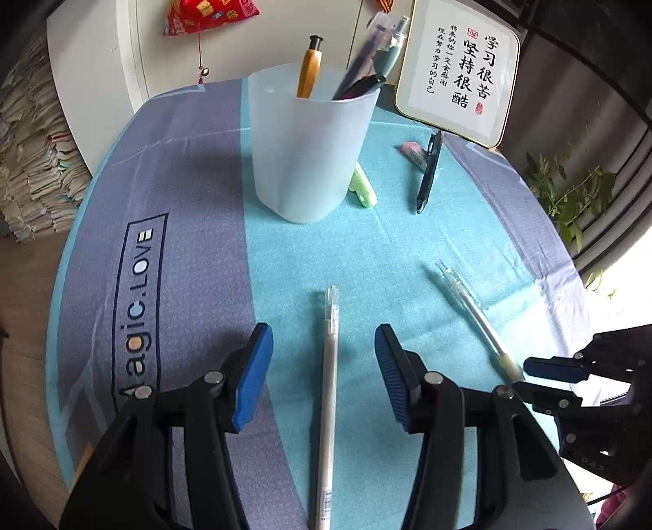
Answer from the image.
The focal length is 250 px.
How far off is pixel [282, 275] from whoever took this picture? Seen from the camera, pixel [282, 275] lies at a depth of 0.154 m.
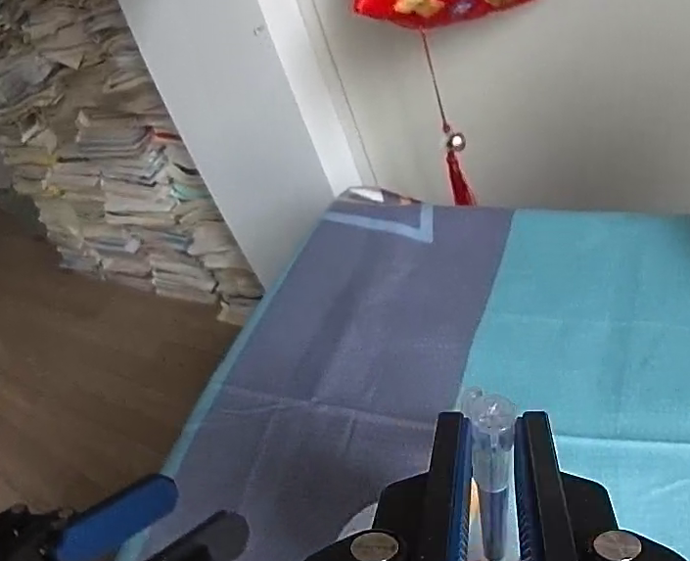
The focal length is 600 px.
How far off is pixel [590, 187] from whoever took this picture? Seen from the camera, pixel [590, 187] lies at a depth of 0.634 m.
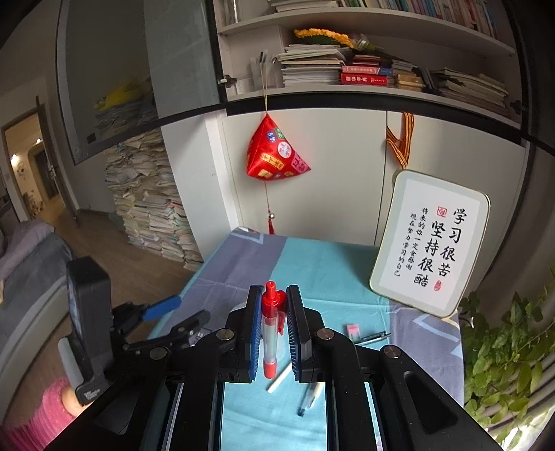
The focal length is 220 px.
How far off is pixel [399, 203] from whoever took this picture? Seen from the camera, pixel [399, 203] lies at a depth of 0.351 m.
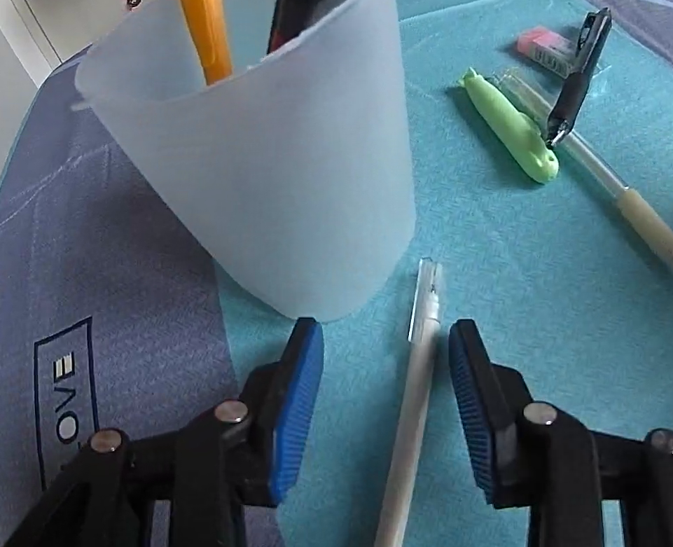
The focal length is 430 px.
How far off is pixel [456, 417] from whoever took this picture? Seen from the camera, pixel [456, 417] lies at a depth of 0.117 m.
